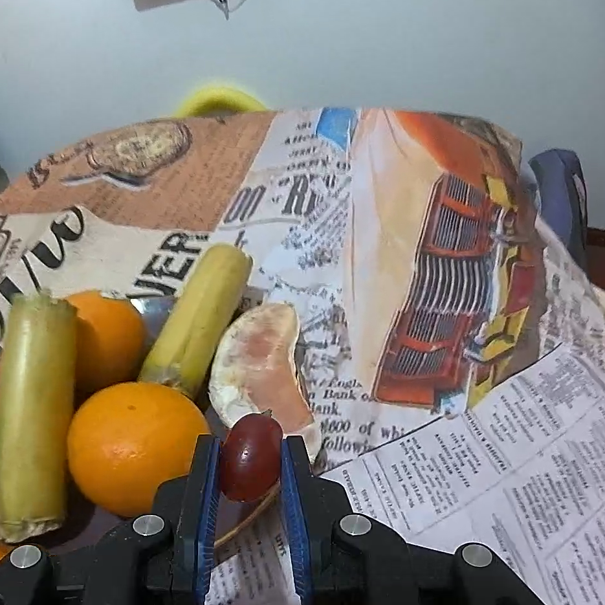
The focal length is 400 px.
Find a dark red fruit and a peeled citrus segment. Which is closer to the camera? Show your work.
Dark red fruit: at (251, 453), depth ~ 11.4 cm
Peeled citrus segment: at (255, 365), depth ~ 20.5 cm
Depths: 11.4 < 20.5
Answer: dark red fruit
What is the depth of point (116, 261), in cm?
33.9
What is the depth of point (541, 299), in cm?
22.3
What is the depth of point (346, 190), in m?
0.325
